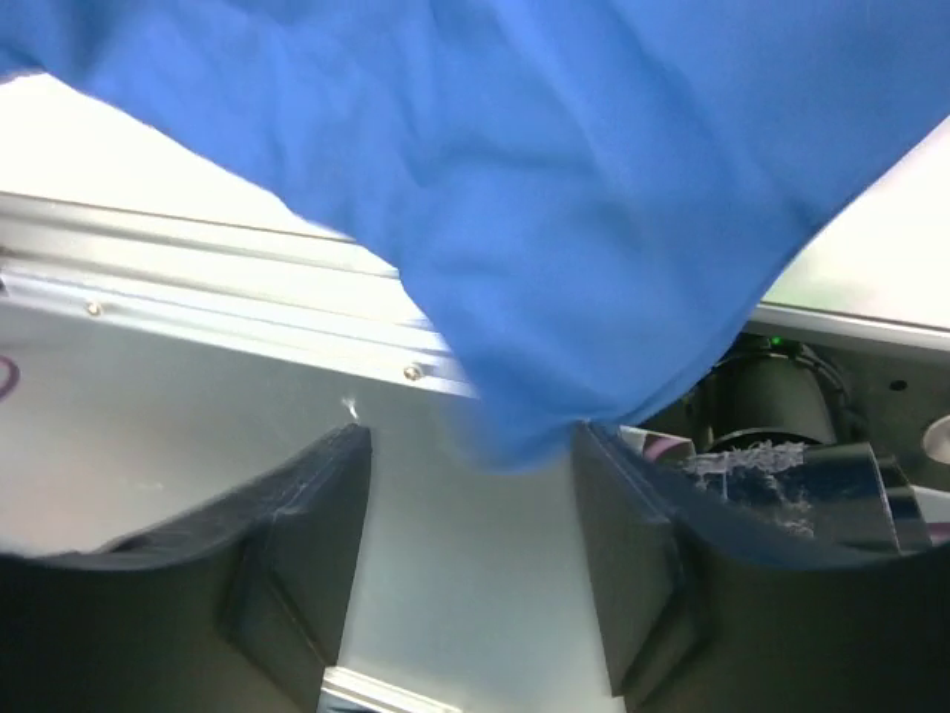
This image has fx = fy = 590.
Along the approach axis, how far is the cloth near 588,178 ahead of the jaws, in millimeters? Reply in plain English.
Along the gripper's pointing direction, the cloth near 588,178 lies ahead of the fingertips by 114 millimeters.
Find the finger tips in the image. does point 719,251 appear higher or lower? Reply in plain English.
Point 719,251 is higher in the image.
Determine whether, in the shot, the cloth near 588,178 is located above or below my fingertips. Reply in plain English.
In the shot, the cloth near 588,178 is above the fingertips.
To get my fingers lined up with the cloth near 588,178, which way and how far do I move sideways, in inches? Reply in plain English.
Centering the tool tip on the cloth near 588,178 calls for a sideways translation of 1.9 inches to the right.
